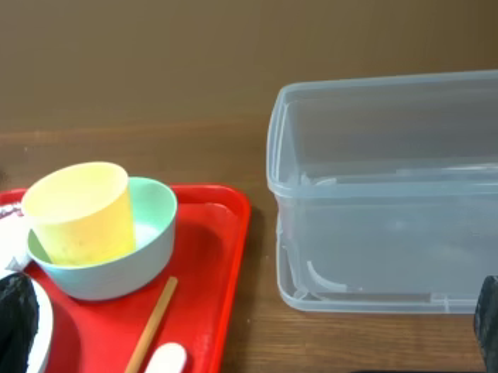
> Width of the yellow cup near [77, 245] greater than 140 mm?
no
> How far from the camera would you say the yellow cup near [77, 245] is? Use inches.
12.3 in
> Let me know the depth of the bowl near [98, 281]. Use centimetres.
32.5 cm
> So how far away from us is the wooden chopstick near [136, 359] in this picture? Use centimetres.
29.3 cm
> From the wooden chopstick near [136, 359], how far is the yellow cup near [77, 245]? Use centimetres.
8.5 cm
